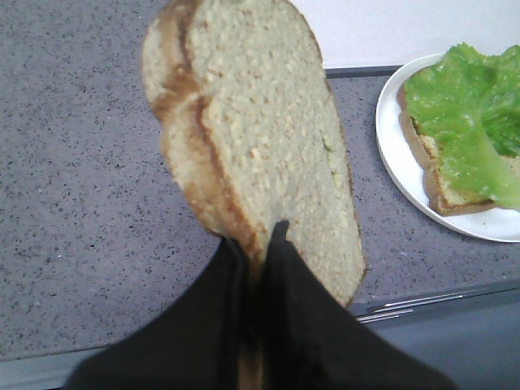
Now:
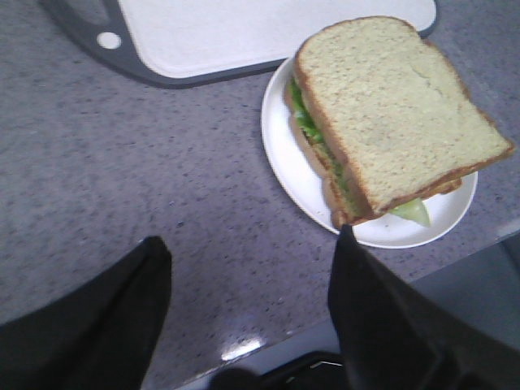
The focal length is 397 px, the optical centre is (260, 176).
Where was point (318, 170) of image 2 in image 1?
[423, 159]
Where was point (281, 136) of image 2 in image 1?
[391, 127]
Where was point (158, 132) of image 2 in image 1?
hidden
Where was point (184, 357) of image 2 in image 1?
hidden
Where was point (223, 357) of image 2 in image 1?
hidden
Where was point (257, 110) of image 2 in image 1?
[372, 104]
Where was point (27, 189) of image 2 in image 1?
hidden
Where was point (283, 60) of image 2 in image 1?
[401, 66]
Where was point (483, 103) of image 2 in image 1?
out of view
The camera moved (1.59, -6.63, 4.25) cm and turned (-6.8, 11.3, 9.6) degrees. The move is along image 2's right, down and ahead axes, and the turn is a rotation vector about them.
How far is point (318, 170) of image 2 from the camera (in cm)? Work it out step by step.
Match in image 1: (423, 159)
Lens distortion: small
Without the rotation = (423, 159) rotated by (6.8, -11.3, -9.6) degrees = (331, 94)
Parallax in y = 94 - 170 = -76 px
Pixels from centre = 94 - 176 = -82 px
Depth = (focal length * move down - pixels from centre * move ahead) / parallax = (397 * (-6.63) - (-82) * 4.25) / (-76) = (-2632.11 - (-348.5)) / (-76) = -2283.61 / (-76) = 30.0 cm
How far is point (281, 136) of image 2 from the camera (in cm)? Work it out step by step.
Match in image 1: (391, 127)
Lens distortion: small
Without the rotation = (391, 127) rotated by (6.8, -11.3, -9.6) degrees = (297, 67)
Parallax in y = 67 - 136 = -69 px
Pixels from centre = 67 - 176 = -109 px
Depth = (focal length * move down - pixels from centre * move ahead) / parallax = (397 * (-6.63) - (-109) * 4.25) / (-69) = (-2632.11 - (-463.25)) / (-69) = -2168.86 / (-69) = 31.4 cm
